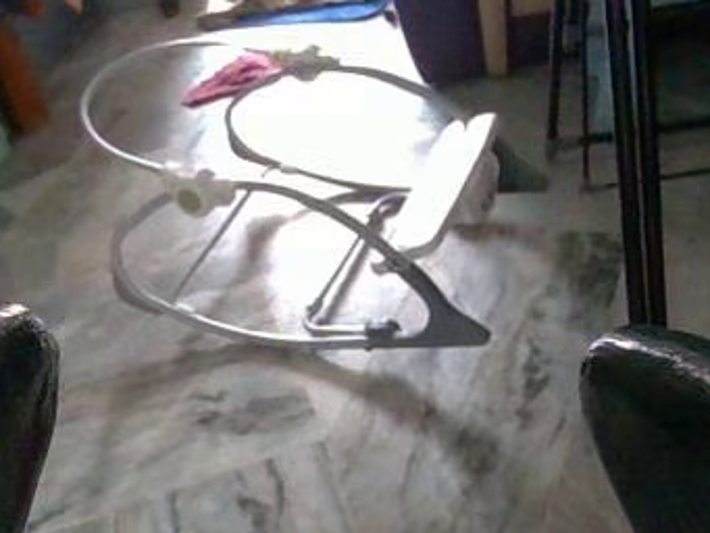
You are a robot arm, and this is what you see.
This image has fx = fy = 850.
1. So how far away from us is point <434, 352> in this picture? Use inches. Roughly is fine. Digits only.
48
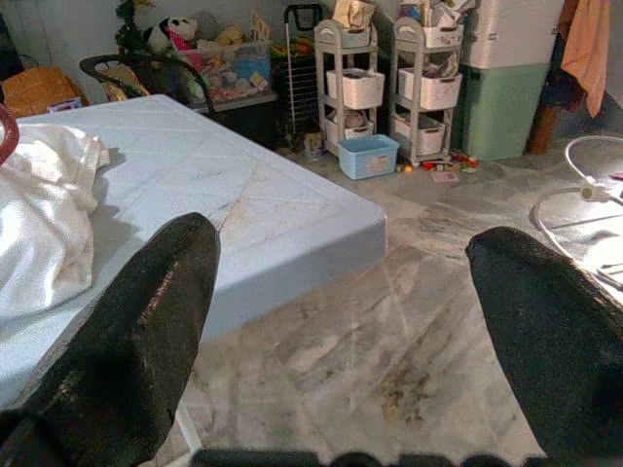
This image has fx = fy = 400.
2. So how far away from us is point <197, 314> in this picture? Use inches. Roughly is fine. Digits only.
3
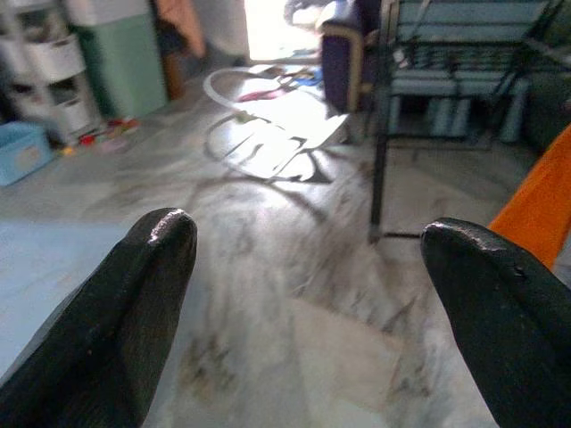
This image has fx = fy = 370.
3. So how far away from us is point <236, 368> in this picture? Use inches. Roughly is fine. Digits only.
35
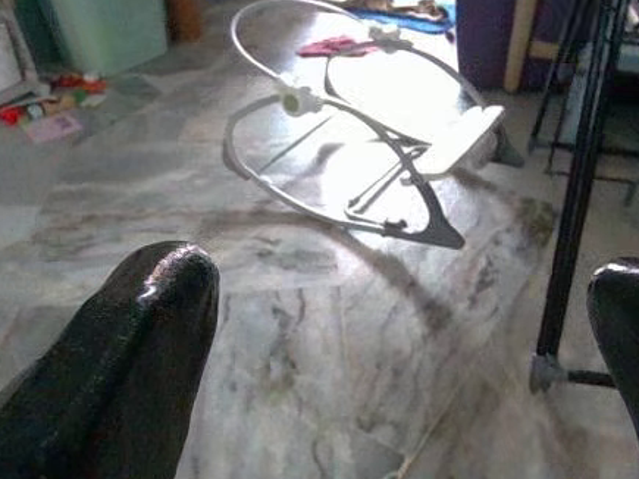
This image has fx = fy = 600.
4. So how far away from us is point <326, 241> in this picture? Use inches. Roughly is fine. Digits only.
50
